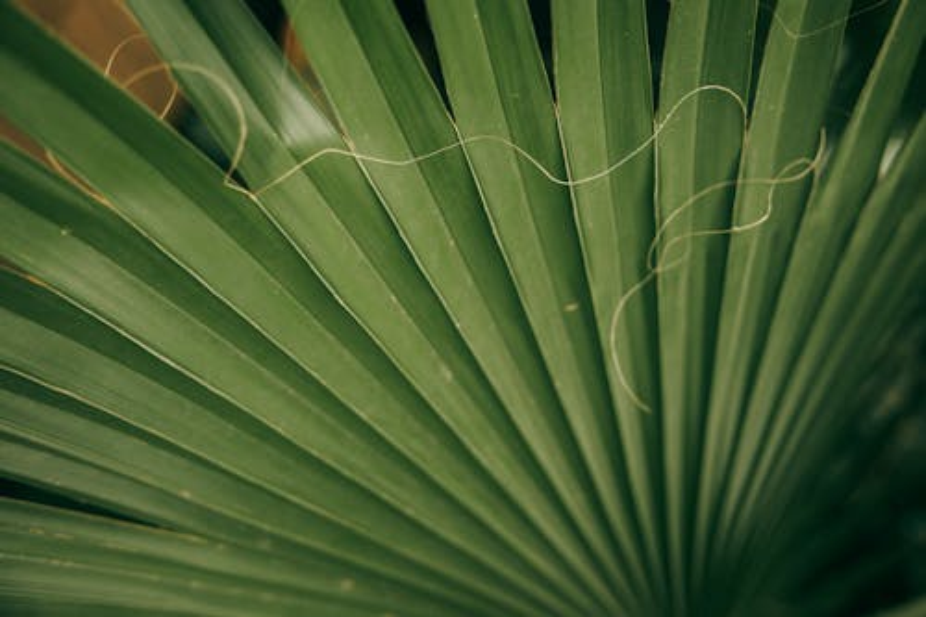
Depth to the wispy thread on leaf seen at (549, 173), please.
A) 15.1 cm
B) 32.3 cm
C) 146.9 cm
D) 68.8 cm

B) 32.3 cm

Estimate depth: the spot at (139, 314).
A) 11.4 cm
B) 31.8 cm
C) 16.0 cm
D) 22.6 cm

B) 31.8 cm

Which is closest to the camera between the spot at (223, 525) and the spot at (189, 13)?
A) the spot at (189, 13)
B) the spot at (223, 525)

A) the spot at (189, 13)

What's the z-distance of the spot at (782, 195) from the camera?
A) 34.7 cm
B) 18.7 cm

A) 34.7 cm

